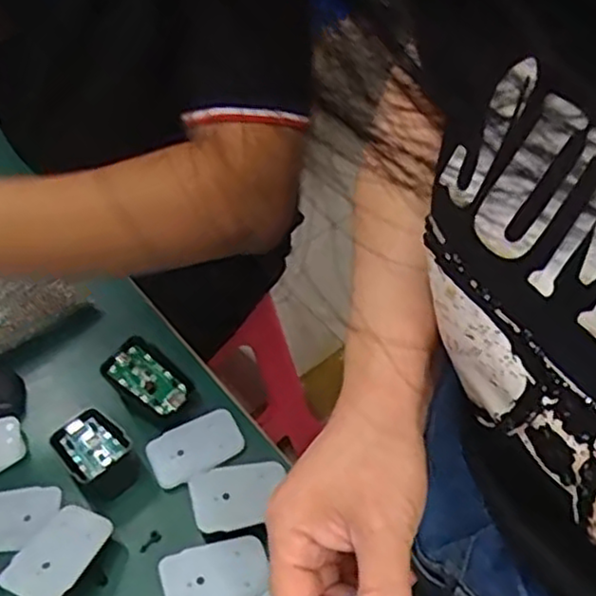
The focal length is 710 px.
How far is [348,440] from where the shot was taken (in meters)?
0.306

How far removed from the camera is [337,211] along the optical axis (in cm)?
142.6

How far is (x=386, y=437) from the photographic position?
1.010 feet

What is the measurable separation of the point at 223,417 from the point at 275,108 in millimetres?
246

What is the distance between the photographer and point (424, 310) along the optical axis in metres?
0.347

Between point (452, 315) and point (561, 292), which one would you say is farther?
point (452, 315)

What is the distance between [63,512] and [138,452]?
0.230 feet

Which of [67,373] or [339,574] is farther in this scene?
[67,373]

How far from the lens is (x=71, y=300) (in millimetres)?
631

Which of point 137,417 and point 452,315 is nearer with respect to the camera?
point 452,315

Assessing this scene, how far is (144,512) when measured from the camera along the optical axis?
532 mm

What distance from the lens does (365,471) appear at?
0.300m

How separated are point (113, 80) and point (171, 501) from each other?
0.492 metres

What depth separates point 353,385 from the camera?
322 mm

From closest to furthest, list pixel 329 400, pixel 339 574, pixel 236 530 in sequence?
pixel 339 574 < pixel 236 530 < pixel 329 400

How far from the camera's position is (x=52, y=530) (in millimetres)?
497

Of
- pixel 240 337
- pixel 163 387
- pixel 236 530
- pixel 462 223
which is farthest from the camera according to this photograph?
pixel 240 337

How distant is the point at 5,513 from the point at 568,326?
448mm

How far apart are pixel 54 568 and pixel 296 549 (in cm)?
24.9

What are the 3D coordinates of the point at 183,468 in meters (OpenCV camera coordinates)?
(-0.086, 0.128, 0.540)

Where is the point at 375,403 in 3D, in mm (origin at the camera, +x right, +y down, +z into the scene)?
(34, 47, 316)

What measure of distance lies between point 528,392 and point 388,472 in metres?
0.069

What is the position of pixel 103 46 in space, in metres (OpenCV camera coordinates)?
(-0.196, -0.254, 0.711)
